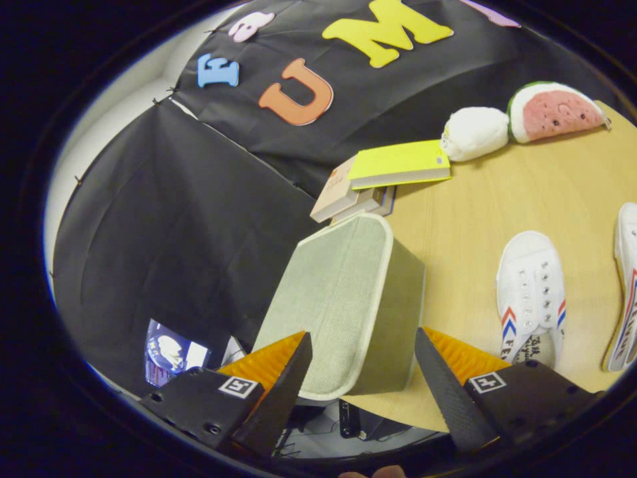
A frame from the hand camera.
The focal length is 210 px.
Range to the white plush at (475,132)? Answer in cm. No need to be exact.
Close to 30 cm.

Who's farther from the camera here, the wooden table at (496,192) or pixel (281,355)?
That would be the wooden table at (496,192).

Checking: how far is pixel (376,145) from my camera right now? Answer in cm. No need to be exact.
75 cm, roughly.

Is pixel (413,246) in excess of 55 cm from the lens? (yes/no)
no

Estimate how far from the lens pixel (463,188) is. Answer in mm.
I'd say 374 mm.

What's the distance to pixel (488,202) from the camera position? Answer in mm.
Close to 299 mm.

